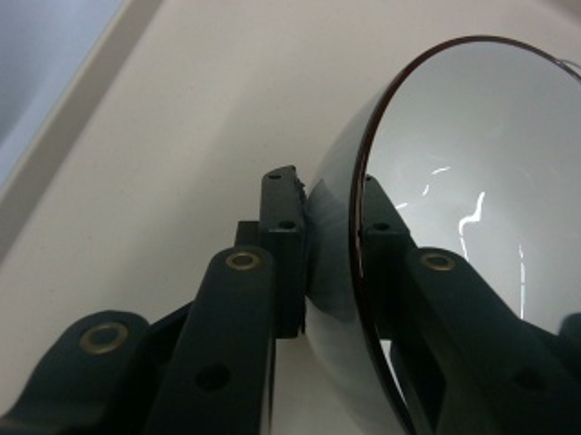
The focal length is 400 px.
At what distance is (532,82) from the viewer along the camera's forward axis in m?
0.129

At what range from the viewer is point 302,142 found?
6.62 inches

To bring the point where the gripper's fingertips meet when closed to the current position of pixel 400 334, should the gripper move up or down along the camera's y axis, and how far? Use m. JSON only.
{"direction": "down", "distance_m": 0.027}

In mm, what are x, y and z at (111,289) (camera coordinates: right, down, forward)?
(-64, 25, 139)

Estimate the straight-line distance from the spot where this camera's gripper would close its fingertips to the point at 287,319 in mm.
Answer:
37

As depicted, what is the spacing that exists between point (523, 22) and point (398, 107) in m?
0.140

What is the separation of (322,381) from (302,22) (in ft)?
0.509

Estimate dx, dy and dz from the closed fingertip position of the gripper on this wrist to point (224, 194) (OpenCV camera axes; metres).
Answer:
(-0.030, -0.004, 0.048)

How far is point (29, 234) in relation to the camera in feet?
0.444

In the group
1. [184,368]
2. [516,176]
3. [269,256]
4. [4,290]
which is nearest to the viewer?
[184,368]

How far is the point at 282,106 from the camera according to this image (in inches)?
6.65

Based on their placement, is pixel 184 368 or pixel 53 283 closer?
pixel 184 368

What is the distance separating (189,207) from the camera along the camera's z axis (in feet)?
0.496

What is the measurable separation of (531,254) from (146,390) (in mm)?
154

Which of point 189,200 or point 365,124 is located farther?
point 189,200

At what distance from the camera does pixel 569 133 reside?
13.7 centimetres

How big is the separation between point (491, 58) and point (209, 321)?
117 millimetres

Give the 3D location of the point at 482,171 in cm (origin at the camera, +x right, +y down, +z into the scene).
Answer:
(7.5, -1.8, 15.4)

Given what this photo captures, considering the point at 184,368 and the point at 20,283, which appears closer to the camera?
the point at 184,368

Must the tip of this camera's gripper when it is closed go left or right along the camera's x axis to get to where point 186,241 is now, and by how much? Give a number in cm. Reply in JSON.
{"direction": "left", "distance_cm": 4.4}

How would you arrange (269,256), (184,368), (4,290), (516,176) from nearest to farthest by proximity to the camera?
(184,368)
(269,256)
(4,290)
(516,176)

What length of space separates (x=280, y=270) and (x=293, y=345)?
0.079 metres

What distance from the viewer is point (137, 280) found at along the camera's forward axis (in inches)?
5.58

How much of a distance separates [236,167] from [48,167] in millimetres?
67

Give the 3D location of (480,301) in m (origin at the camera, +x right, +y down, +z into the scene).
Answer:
(0.031, 0.014, 0.064)

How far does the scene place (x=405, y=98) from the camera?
13.1cm

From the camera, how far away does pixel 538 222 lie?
153mm
